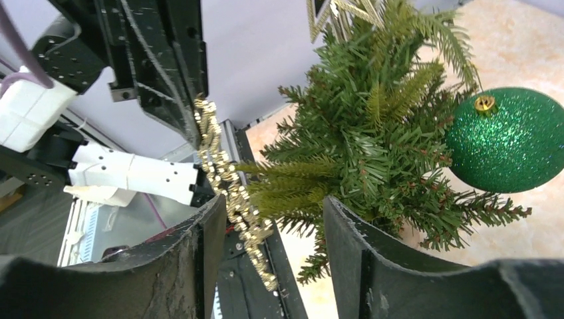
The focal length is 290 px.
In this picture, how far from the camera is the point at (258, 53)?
It's about 71.8 cm away.
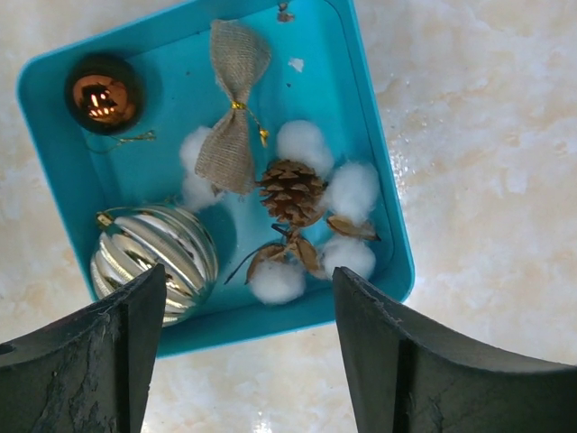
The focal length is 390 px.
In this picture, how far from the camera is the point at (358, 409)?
It's about 11.3 cm away.
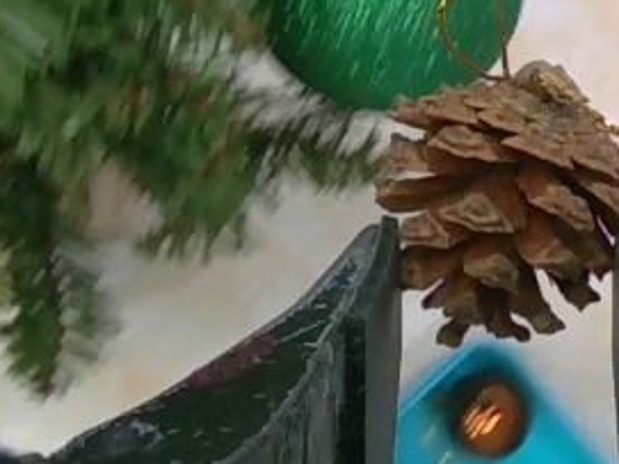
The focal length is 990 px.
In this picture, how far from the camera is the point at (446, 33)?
It's about 24.9 cm away.
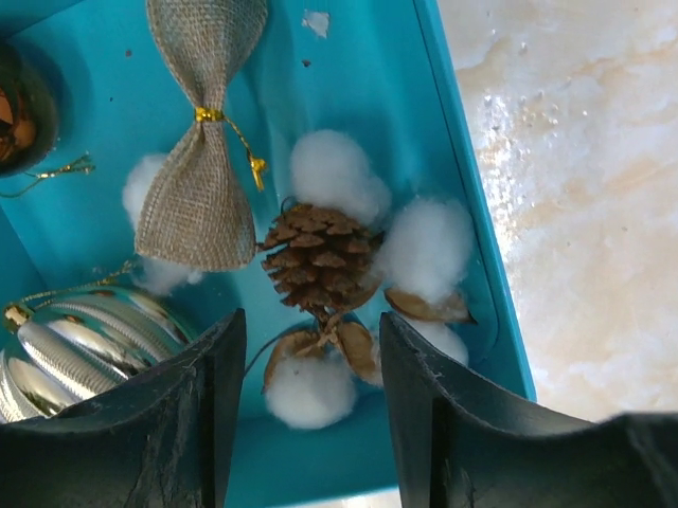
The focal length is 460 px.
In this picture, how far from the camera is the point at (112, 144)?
It's about 17.7 cm away.
